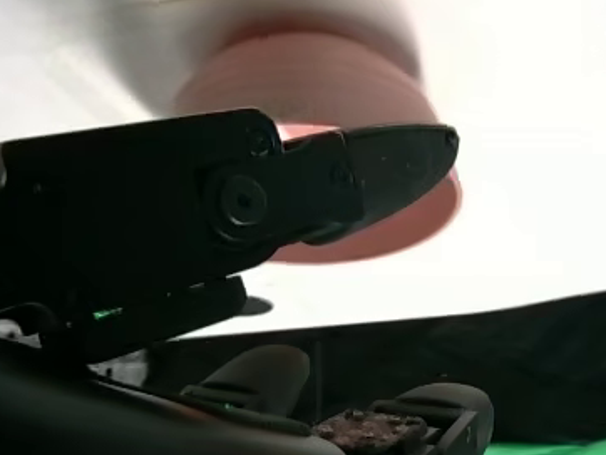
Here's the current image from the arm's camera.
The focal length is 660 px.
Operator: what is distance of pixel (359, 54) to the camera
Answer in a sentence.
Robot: I'd estimate 23.5 cm.
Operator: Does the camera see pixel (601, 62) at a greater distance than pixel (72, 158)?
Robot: yes
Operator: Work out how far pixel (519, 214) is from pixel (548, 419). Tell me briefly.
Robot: Roughly 61.9 cm in a straight line.
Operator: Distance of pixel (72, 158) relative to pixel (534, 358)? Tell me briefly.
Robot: Just about 94.3 cm.
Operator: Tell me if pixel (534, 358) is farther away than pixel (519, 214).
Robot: yes
